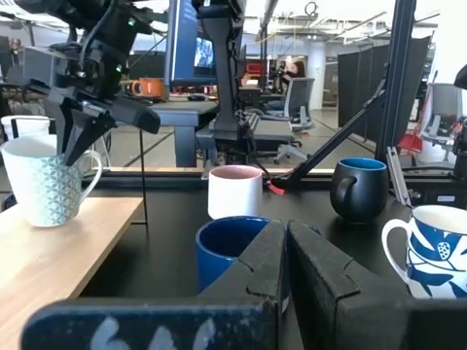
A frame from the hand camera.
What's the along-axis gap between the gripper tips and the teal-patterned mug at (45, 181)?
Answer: Approx. 27.9 cm.
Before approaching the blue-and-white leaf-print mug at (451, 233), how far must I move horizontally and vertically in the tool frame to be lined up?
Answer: Right: 18.4 cm; down: 10.4 cm.
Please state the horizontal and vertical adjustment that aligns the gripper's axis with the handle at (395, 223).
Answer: Right: 15.6 cm; down: 12.4 cm.
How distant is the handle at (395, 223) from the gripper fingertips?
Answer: Approx. 31.2 cm.
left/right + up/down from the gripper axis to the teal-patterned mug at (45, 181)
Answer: Left: 28.3 cm; down: 8.6 cm.
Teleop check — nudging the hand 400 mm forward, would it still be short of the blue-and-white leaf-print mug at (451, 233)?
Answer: No.
